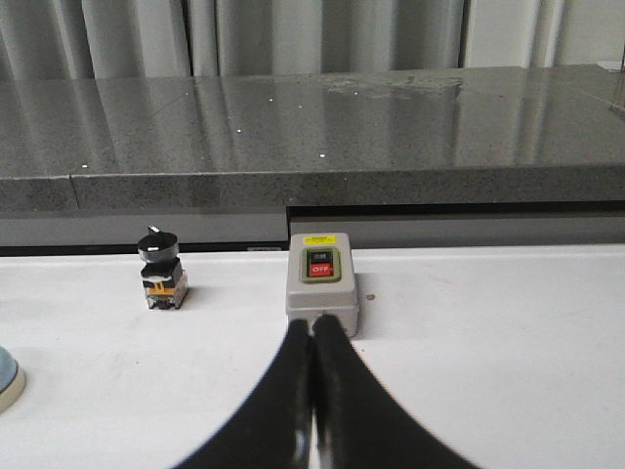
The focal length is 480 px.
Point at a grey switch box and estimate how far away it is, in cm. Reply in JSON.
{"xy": [319, 282], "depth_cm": 39.2}
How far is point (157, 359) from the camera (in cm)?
39.1
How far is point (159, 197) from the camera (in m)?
0.507
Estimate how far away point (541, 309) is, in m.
0.430
